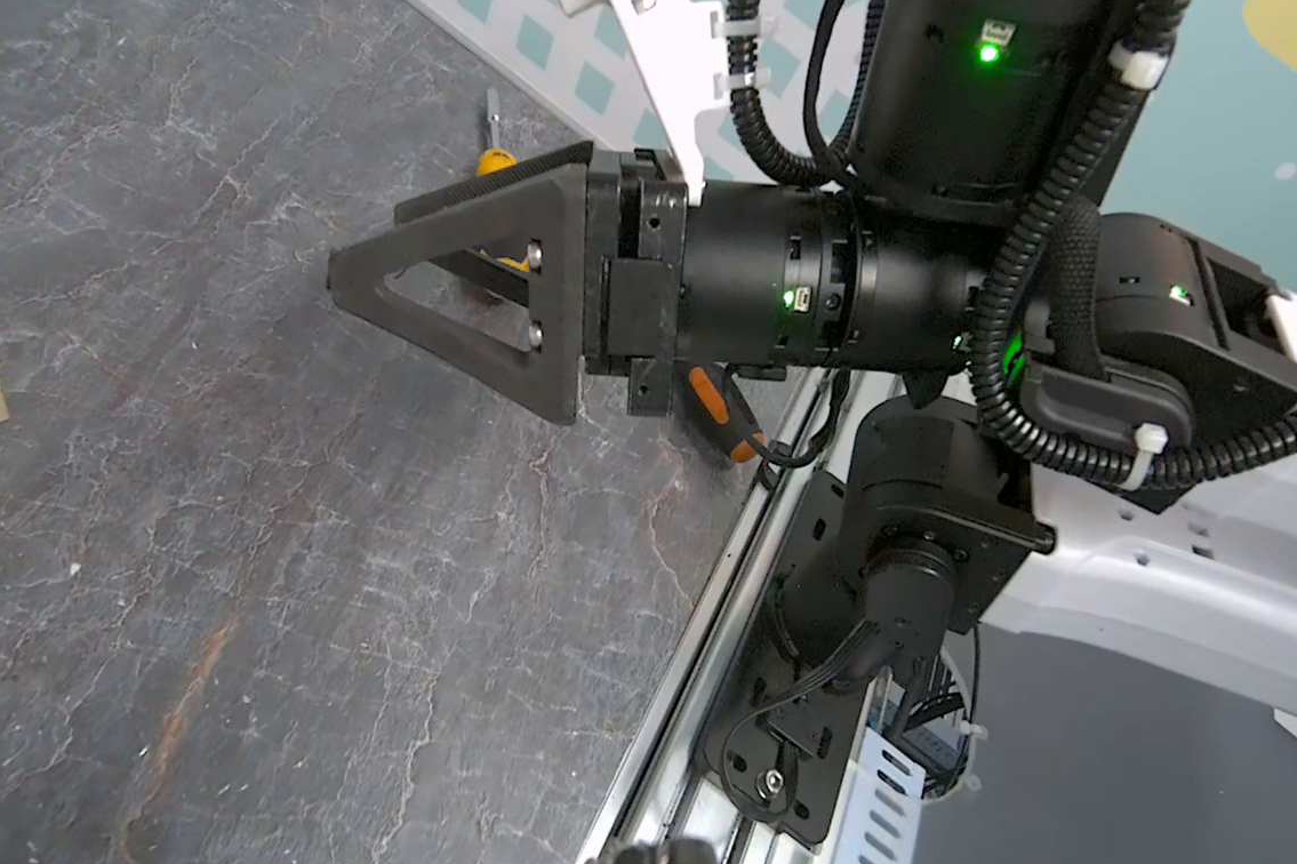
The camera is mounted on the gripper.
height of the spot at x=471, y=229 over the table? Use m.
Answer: It's 0.176 metres up.
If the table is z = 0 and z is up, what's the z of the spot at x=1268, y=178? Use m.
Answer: Its height is 0.209 metres.
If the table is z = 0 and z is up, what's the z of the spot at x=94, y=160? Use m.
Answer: It's 0.000 metres up.
